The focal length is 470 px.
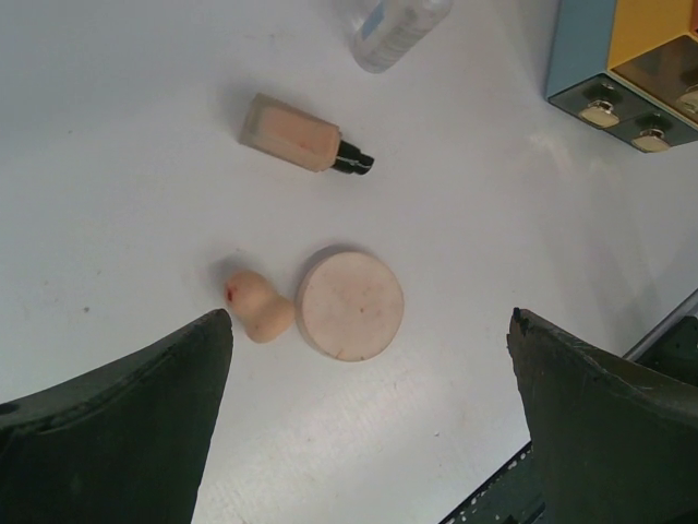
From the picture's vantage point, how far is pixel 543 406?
116 millimetres

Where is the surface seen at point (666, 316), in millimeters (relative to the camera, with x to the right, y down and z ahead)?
(382, 65, 537)

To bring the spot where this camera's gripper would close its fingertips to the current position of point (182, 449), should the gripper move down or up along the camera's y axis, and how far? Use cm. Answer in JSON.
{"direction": "down", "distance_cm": 2.6}

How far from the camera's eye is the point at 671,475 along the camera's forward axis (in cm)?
6.5

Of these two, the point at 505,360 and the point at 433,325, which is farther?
the point at 505,360

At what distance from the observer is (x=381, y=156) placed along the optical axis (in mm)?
403

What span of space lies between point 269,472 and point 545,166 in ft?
1.268

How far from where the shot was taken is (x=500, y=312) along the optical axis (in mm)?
443

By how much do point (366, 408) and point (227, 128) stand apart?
247 millimetres

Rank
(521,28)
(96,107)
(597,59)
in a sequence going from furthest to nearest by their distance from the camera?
1. (521,28)
2. (597,59)
3. (96,107)

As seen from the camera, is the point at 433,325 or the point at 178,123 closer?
the point at 178,123

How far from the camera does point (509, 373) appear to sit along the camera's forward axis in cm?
44.5

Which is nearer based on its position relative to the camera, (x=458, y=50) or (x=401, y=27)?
(x=401, y=27)

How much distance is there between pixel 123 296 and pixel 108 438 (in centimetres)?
26.6

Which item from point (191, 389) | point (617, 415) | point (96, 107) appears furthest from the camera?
point (96, 107)

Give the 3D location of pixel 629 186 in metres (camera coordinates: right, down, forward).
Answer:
(0.325, -0.088, 0.521)

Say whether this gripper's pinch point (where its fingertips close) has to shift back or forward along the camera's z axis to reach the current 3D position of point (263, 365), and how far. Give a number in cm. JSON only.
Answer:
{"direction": "forward", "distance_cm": 20.8}

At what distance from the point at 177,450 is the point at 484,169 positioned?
1.305 ft

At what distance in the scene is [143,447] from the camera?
3.71 inches

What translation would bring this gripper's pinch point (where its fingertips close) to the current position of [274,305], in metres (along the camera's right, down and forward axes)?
(-0.058, 0.012, 0.182)

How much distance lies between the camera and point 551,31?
0.486 meters

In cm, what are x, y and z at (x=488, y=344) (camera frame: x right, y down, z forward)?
(13.2, 7.8, 43.7)

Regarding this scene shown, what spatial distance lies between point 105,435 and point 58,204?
0.282 metres

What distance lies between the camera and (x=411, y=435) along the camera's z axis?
401 millimetres

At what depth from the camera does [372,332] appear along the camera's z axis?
0.378m

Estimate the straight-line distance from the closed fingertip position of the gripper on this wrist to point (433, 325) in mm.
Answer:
277

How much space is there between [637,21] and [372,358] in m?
0.364
